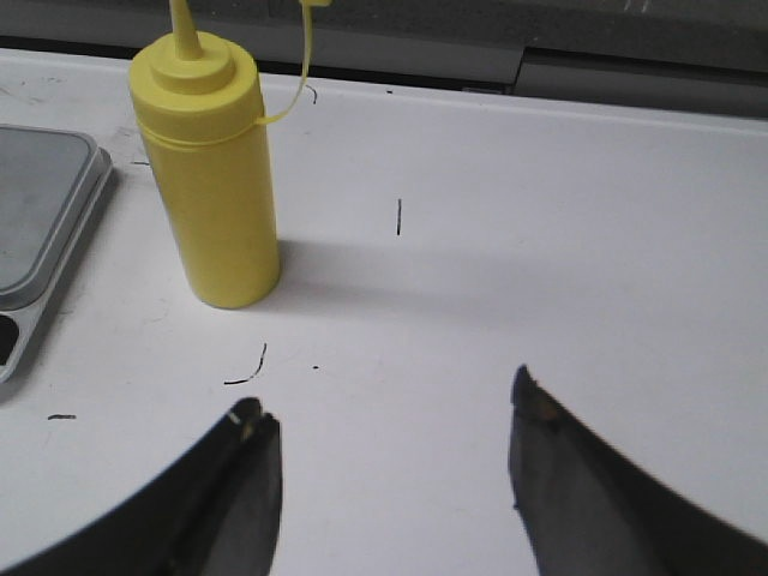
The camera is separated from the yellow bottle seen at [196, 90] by 27.2 centimeters.
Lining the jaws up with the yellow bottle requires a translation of 8.9 centimeters left and 5.4 centimeters up.
